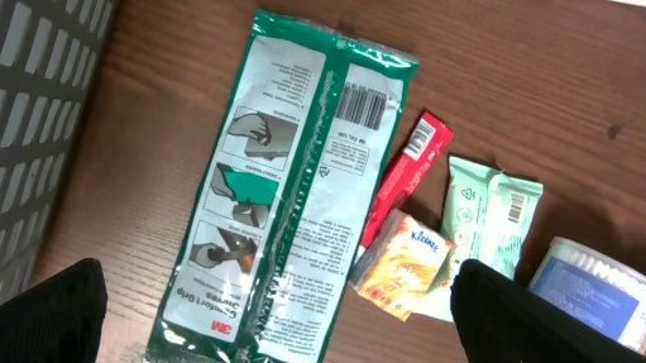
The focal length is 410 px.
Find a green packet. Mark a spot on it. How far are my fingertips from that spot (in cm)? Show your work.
Where the fingertips would meet: at (273, 281), depth: about 9.5 cm
Green packet: at (300, 199), depth: about 32.2 cm
Forward = object depth - fingertip depth = 32.2 - 9.5 = 22.7 cm
Right of the fingertips: about 1.8 cm
Down from the fingertips: about 1.6 cm
Straight-line distance = sqrt(forward^2 + right^2 + down^2) = sqrt(22.7^2 + 1.8^2 + 1.6^2) = 22.8 cm
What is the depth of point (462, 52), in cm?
35.6
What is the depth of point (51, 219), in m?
0.327
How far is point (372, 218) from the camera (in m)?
0.334
